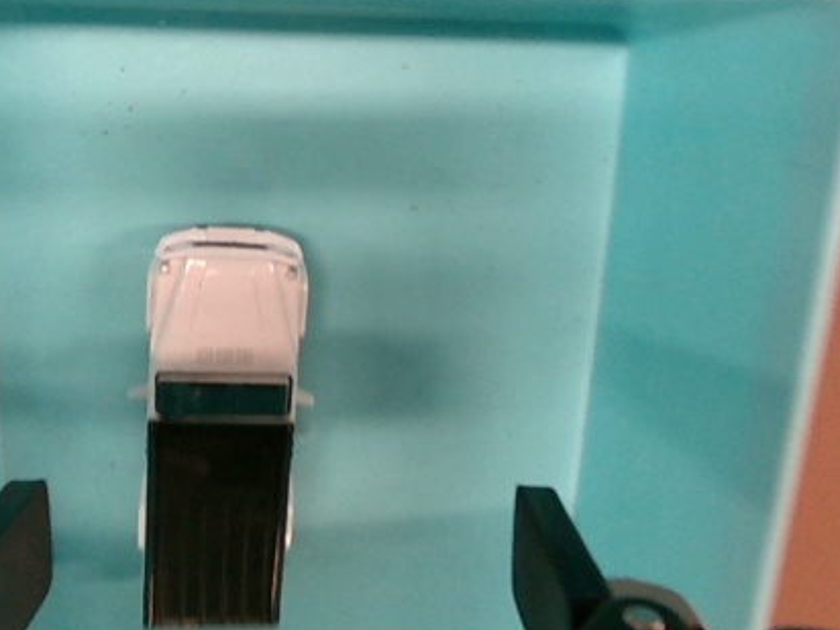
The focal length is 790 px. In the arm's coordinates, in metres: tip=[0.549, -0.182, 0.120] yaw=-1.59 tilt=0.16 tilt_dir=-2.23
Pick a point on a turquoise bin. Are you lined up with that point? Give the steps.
Turquoise bin: at (561, 184)
Going straight down, the gripper lands at: (269, 357)
Offset right in the image ≈ 0.107 m
Offset up in the image ≈ 0.045 m
Image right, in the arm's axes = (cos(yaw), sin(yaw)) = (cos(-1.59), sin(-1.59)) = (-0.019, -1.000)
Image up, in the arm's axes = (-sin(yaw), cos(yaw)) = (1.000, -0.019)
Move = offset right * image right + offset up * image up = 0.107 * (-0.019, -1.000) + 0.045 * (1.000, -0.019) = (0.043, -0.108) m
New position = tip + move = (0.549, -0.182) + (0.043, -0.108) = (0.592, -0.290) m
Length of the move = sqrt(0.043^2 + (-0.108)^2) = 0.116 m
Lined up (within 0.02 m)? 0.116 >= 0.02, so no
